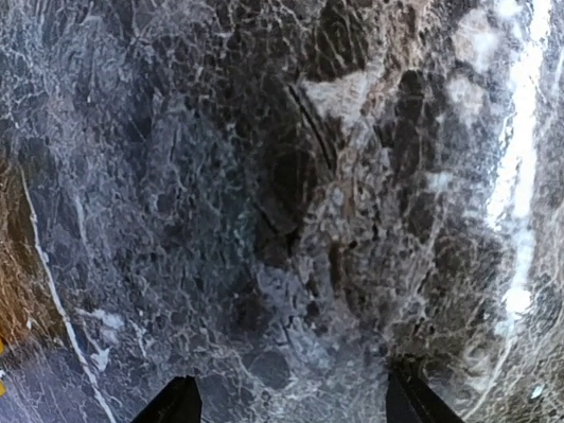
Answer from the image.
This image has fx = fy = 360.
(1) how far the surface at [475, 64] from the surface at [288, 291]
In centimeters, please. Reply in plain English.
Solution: Around 7.4 centimetres, point to point.
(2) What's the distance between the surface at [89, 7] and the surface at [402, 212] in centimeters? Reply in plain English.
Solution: 11.0 centimetres or so.
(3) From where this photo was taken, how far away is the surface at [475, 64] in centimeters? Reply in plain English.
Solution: About 6.8 centimetres from the camera.
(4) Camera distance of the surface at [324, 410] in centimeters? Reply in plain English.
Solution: The camera is 11.0 centimetres from the surface at [324, 410].
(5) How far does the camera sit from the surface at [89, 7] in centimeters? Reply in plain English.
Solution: About 9.1 centimetres from the camera.
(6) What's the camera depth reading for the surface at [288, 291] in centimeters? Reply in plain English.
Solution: It's about 9.9 centimetres away.
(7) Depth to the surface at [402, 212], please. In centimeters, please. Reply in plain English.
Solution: Close to 8.3 centimetres.
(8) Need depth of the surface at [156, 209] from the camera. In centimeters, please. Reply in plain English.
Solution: I'd say 10.4 centimetres.
